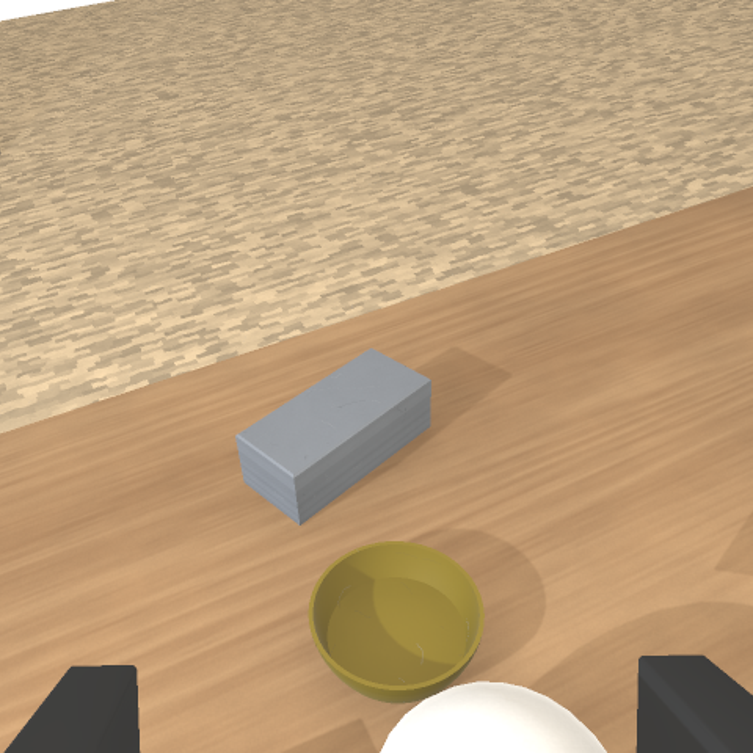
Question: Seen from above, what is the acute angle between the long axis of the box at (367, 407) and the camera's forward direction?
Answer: 45 deg

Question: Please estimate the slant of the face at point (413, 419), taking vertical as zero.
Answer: 0 deg

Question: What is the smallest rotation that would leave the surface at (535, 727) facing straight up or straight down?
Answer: 22 deg

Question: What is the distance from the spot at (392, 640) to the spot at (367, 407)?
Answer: 3 inches

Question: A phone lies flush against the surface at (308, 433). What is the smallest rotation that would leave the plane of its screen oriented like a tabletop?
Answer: 0 deg

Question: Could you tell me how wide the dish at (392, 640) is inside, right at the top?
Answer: 2 inches

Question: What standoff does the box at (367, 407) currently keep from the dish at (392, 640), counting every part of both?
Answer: 1 inch

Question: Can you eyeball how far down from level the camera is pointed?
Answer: 38 deg

